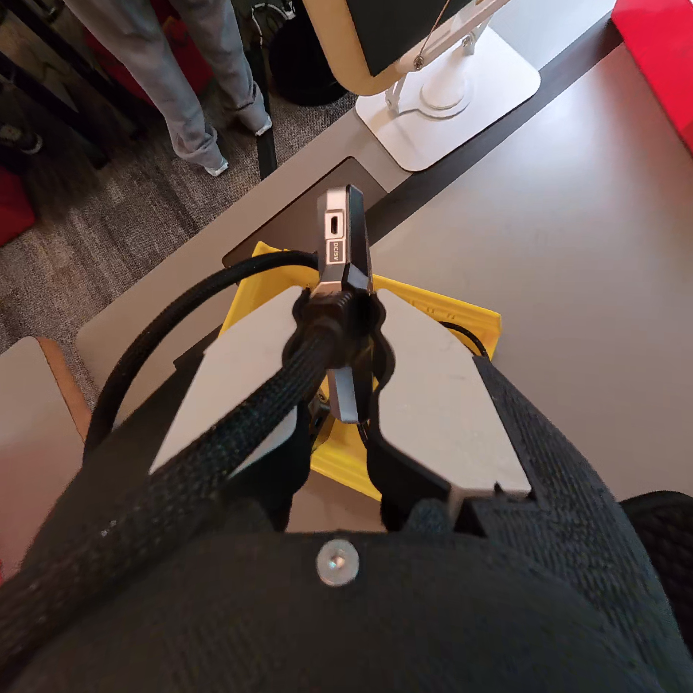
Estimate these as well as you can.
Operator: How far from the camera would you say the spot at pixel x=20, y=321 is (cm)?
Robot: From the lens, the spot at pixel x=20, y=321 is about 149.0 centimetres away.
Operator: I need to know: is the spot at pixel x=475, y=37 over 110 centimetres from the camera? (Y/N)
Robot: N.
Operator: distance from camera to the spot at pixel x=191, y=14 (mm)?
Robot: The distance between the lens and the spot at pixel x=191, y=14 is 947 millimetres.
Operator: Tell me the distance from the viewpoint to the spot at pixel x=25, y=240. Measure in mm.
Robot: The camera sees the spot at pixel x=25, y=240 at a depth of 1536 millimetres.
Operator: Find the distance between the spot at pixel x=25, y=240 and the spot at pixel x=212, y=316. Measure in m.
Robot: The distance separating the spot at pixel x=25, y=240 and the spot at pixel x=212, y=316 is roughly 1.655 metres.
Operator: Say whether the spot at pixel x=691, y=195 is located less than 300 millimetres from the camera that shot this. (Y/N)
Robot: N.
